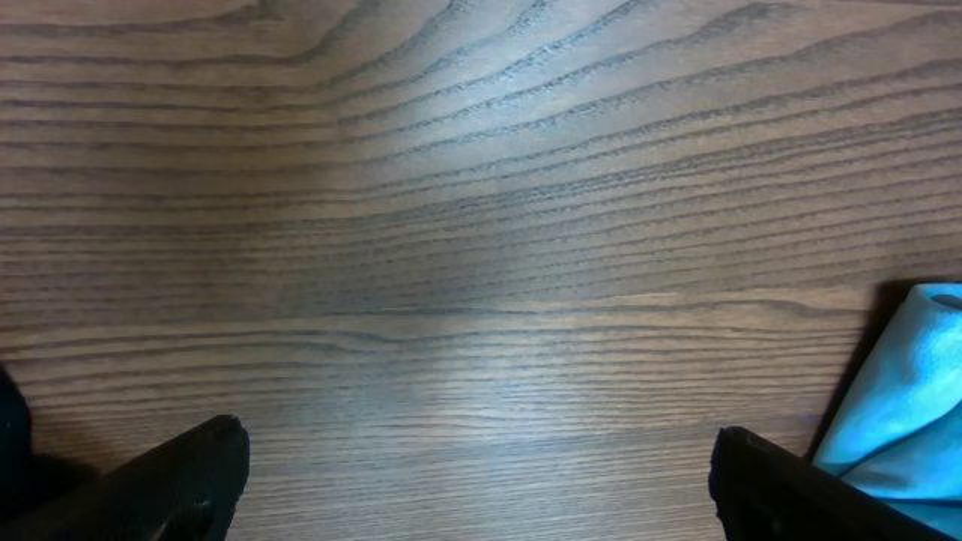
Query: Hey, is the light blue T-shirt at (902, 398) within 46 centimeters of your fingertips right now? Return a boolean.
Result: true
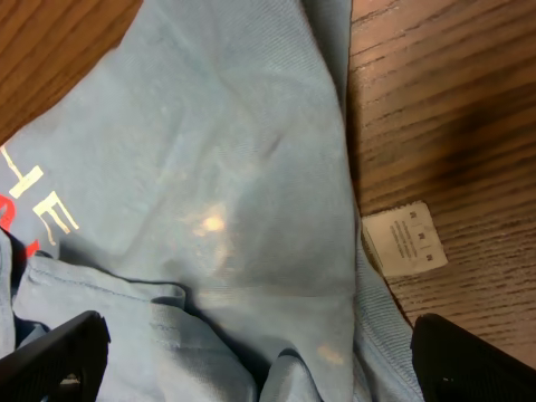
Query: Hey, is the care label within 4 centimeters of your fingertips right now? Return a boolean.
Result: false
